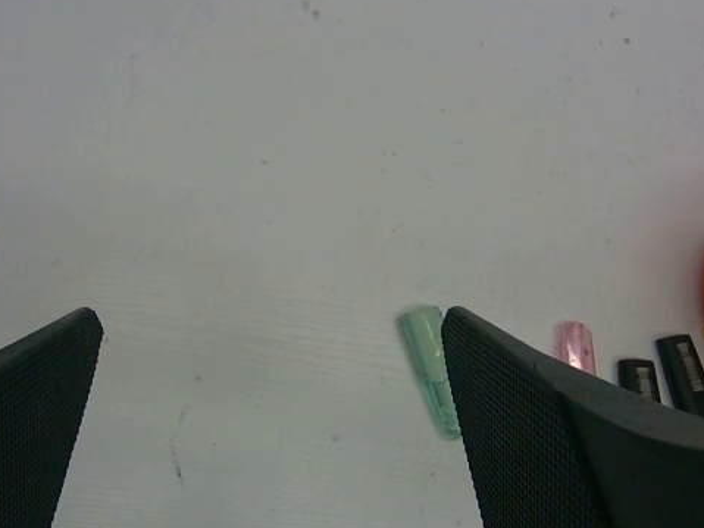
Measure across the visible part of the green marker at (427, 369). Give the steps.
True span ≈ 7.9 cm
Edges: (418, 307), (436, 430)
Apparent span = √((436 − 418)² + (430 − 307)²) = 124 px
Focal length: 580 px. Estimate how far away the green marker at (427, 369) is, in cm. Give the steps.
Depth = focal length × true span ÷ apparent span = 580 × 7.9 ÷ 124 = 37.0 cm
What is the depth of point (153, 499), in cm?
33.6
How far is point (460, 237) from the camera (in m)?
0.404
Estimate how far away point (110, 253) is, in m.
0.373
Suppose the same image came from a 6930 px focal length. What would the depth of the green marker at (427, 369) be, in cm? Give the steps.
Depth = focal length × true span ÷ apparent span = 6930 × 7.9 ÷ 124 = 441.5 cm
